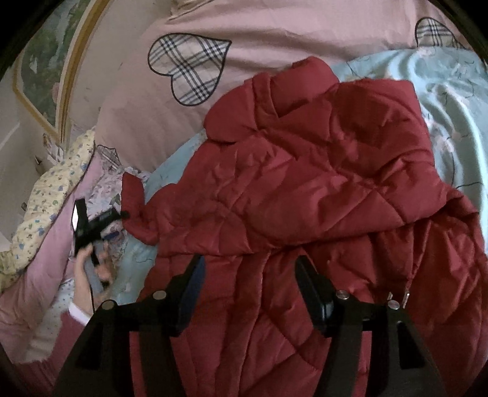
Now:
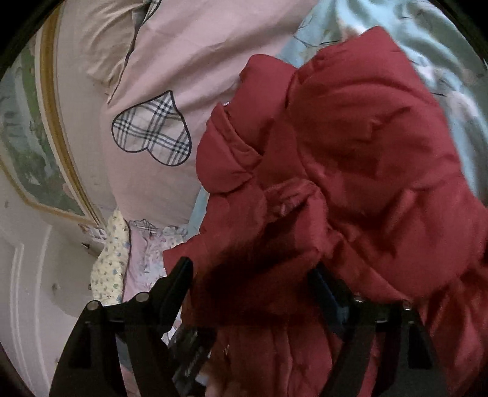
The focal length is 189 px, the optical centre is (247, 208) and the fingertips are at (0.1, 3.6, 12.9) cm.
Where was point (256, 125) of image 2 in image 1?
[291, 99]
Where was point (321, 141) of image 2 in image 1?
[351, 118]
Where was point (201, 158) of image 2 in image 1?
[222, 106]
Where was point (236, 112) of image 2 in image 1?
[281, 83]
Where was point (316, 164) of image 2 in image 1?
[340, 132]
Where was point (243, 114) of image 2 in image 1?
[285, 87]
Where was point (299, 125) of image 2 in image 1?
[339, 104]
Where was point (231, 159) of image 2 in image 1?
[252, 116]
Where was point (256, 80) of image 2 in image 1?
[311, 71]
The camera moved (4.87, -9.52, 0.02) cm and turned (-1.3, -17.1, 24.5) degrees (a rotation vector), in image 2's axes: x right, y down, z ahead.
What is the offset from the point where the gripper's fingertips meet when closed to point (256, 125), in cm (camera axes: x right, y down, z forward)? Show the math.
Same point in image 1: (291, 99)
Lens distortion: too large to triangulate
Depth ≈ 22.3 cm
Right of the camera ≈ 1.2 cm
Down from the camera ≈ -10.6 cm
From the fingertips = (right, down, depth) - fingertips = (1.2, -10.6, 22.3) - (0.1, 3.6, 12.9) = (1.1, -14.2, 9.4) cm
If I closed now, would that point be between the fingertips? no
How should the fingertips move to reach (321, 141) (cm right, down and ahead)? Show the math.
Same point in image 1: (351, 118)
Lens distortion: too large to triangulate
Depth ≈ 12.7 cm
Right of the camera ≈ 5.6 cm
Down from the camera ≈ -5.0 cm
From the fingertips = (right, down, depth) - fingertips = (5.6, -5.0, 12.7) - (0.1, 3.6, 12.9) = (5.5, -8.6, -0.2) cm
If I closed now, would that point be between the fingertips? no
